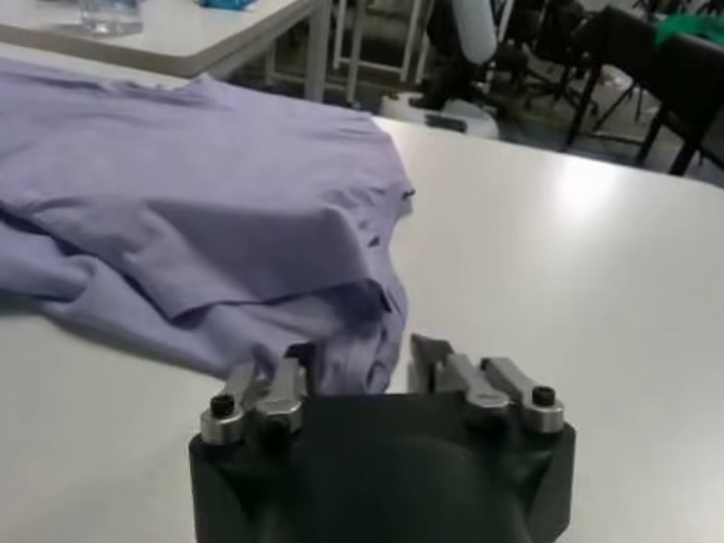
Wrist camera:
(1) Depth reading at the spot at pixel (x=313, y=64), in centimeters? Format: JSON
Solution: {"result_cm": 164.6}
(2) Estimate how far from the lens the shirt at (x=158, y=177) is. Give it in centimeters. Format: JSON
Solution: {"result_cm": 34.1}
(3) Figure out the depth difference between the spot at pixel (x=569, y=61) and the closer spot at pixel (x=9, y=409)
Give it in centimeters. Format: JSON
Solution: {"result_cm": 306.1}
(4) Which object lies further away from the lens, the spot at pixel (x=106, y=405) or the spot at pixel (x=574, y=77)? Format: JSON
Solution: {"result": "spot at pixel (x=574, y=77)"}
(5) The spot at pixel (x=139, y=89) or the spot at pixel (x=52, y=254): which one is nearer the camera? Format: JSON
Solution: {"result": "spot at pixel (x=52, y=254)"}
